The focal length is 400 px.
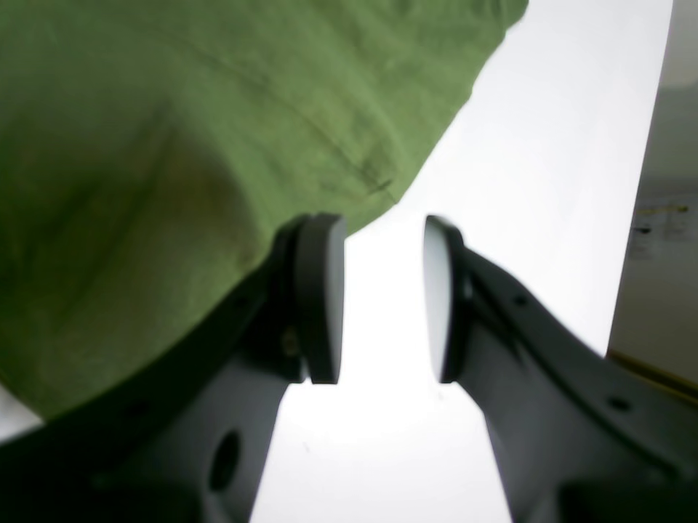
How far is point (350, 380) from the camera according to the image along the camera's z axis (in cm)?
22.4

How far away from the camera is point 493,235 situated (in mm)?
262

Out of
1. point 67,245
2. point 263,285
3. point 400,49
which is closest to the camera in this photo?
point 263,285

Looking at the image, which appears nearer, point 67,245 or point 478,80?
point 67,245

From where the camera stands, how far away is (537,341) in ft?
0.213

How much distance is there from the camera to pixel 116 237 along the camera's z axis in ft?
0.558

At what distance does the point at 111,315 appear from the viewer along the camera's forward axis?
0.170 m

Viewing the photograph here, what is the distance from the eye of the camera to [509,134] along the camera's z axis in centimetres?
26.5

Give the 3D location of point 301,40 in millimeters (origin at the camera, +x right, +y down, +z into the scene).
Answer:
(-23, -109, 199)

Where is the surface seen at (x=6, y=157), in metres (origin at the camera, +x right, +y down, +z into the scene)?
(-0.125, -0.038, 0.155)

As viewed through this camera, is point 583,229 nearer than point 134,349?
No

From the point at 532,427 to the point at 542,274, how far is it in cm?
24.9

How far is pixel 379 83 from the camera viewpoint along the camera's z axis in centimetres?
22.0

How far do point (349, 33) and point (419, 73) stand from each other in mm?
47

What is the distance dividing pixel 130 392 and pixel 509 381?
0.062 meters

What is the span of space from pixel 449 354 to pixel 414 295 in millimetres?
150

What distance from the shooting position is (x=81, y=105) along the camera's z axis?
16.4 centimetres

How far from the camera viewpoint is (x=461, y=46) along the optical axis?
0.796 feet

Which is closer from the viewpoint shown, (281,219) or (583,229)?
(281,219)

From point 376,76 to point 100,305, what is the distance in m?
0.173

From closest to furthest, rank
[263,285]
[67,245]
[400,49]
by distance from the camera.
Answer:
[263,285] < [67,245] < [400,49]

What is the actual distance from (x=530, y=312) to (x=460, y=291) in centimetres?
1.5

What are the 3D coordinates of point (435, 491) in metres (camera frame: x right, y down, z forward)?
(0.057, 0.151, 0.257)
